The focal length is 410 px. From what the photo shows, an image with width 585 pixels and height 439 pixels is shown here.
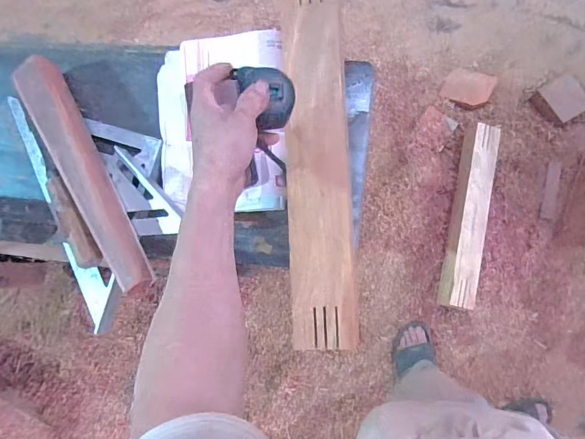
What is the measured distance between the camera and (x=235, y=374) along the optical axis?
374 millimetres

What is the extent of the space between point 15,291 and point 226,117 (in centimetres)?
145.5

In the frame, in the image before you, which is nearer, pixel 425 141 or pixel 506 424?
pixel 506 424

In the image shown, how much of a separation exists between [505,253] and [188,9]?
1355 millimetres

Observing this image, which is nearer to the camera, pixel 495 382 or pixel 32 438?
pixel 495 382

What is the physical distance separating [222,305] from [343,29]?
4.236 ft

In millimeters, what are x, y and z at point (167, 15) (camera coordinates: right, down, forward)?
(-437, -720, 1517)

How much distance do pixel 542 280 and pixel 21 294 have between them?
172.4 cm

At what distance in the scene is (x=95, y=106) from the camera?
0.668 m

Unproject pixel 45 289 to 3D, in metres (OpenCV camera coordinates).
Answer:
(-0.828, 0.240, 1.445)

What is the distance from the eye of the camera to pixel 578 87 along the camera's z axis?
3.917 feet

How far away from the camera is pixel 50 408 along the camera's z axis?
4.574 feet

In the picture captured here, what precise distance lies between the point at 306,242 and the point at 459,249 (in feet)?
2.451

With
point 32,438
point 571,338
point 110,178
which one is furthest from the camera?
point 32,438

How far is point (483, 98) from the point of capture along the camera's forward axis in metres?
1.252

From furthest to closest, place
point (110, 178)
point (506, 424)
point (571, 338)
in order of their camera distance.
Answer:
point (571, 338)
point (110, 178)
point (506, 424)

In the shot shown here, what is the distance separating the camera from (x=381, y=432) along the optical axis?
48.9 cm

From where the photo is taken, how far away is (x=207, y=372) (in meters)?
0.356

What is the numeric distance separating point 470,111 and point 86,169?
3.555ft

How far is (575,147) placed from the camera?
1178mm

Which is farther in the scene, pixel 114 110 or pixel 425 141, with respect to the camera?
pixel 425 141

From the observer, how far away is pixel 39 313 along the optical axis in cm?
146.9

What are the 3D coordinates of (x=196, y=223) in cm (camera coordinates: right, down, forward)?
(-8.7, 0.4, 38.3)
